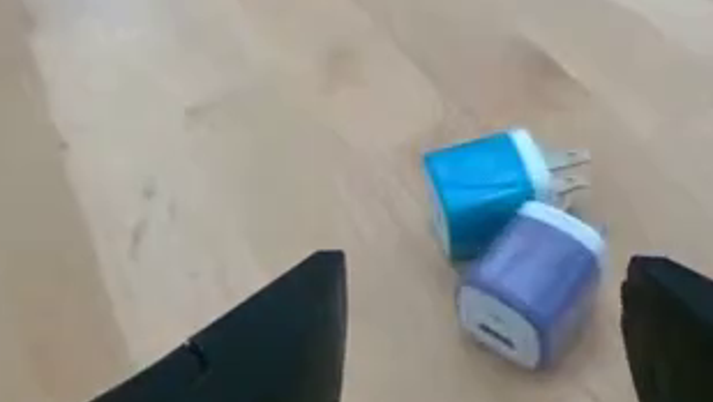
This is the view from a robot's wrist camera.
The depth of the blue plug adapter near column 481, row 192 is 21.9 centimetres.
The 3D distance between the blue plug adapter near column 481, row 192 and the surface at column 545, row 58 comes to 10.8 centimetres.
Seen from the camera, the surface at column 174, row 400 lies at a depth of 6.6 centimetres.
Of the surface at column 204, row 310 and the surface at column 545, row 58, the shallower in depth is the surface at column 204, row 310.
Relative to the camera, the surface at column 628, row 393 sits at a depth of 20.0 centimetres.
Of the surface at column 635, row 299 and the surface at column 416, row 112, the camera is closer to the surface at column 635, row 299.
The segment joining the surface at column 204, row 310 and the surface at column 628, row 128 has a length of 16.0 centimetres.
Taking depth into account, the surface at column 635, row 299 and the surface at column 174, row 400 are 6.3 centimetres apart.
